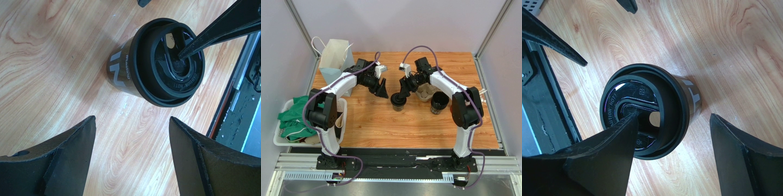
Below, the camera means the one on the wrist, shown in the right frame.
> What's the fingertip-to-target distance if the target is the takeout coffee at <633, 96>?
3.8 cm
